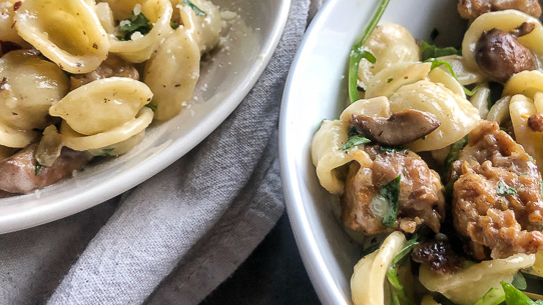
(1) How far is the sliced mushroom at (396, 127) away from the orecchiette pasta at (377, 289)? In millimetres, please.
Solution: 43 mm
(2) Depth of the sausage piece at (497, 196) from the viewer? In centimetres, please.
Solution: 22.5 cm
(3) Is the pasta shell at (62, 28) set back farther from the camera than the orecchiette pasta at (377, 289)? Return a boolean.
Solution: true
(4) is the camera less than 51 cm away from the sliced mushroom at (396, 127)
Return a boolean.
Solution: true
